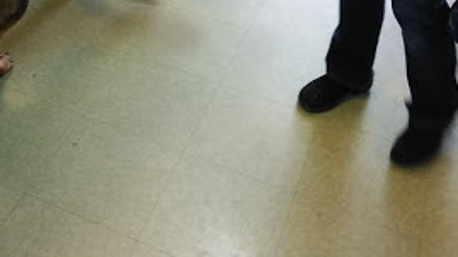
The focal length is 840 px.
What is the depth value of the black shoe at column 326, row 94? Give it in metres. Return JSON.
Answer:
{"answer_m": 2.16}
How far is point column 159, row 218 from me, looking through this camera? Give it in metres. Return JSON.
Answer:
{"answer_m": 1.90}
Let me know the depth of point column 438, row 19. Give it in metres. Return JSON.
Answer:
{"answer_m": 1.86}
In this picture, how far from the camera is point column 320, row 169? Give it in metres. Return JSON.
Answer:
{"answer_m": 2.03}
